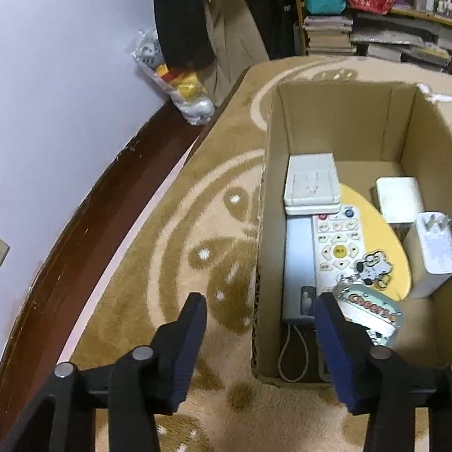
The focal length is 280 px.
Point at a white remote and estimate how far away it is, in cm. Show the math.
Pixel: (338, 244)
Opposite edges: (314, 250), (364, 247)
Size in the image = √((364 - 314)² + (250 - 247)²) = 50 px
Physical size ≈ 4.1 cm
Distance from the camera = focal length · physical size / size in the image = 280 · 4.1 / 50 = 23.0 cm
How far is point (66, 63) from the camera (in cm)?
63.5
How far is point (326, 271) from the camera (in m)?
0.213
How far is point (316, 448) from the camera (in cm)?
16.5
